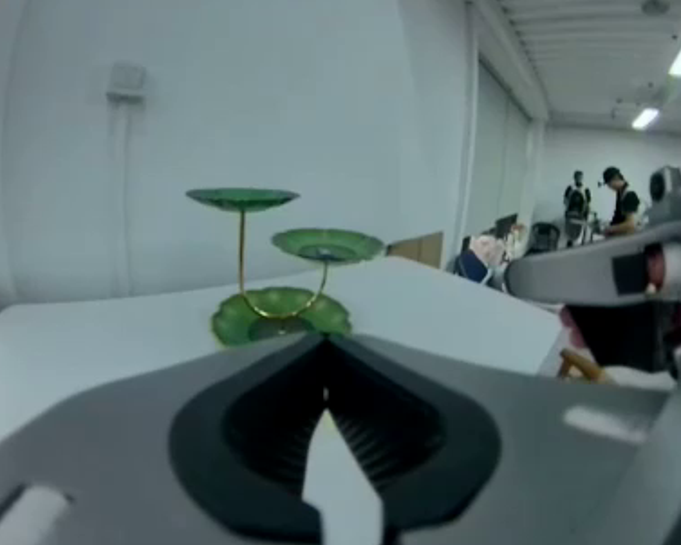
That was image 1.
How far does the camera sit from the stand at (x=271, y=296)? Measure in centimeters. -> Approx. 57.4 centimeters
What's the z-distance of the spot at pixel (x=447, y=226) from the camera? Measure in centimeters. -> Approx. 178.3 centimeters
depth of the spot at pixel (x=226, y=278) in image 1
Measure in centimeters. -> Approx. 77.4 centimeters
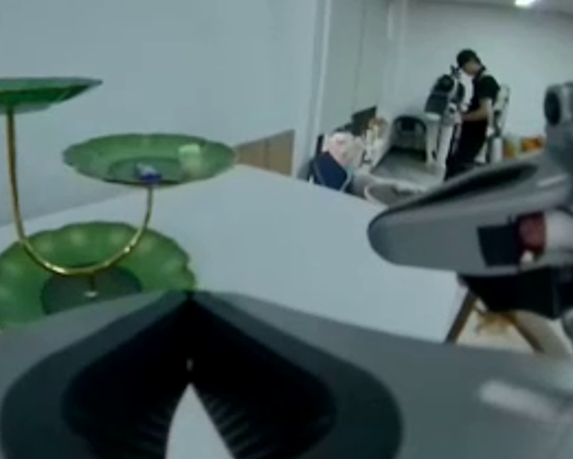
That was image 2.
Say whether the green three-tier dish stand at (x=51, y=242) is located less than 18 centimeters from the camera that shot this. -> Nope
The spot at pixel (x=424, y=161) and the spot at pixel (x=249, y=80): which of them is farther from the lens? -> The spot at pixel (x=424, y=161)
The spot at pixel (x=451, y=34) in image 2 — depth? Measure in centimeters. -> Approx. 481.7 centimeters
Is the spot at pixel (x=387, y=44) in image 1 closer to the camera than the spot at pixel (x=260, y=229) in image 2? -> Nope
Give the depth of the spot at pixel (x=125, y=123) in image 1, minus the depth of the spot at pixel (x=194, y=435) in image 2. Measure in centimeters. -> 17.3 centimeters
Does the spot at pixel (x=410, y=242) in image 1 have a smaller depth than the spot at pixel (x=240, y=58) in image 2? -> Nope
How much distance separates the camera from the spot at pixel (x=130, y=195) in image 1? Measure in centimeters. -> Approx. 51.8 centimeters
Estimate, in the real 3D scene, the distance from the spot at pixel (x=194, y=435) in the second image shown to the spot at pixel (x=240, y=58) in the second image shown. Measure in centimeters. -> Approx. 113.0 centimeters
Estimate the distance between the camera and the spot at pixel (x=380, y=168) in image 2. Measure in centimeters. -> Approx. 482.3 centimeters
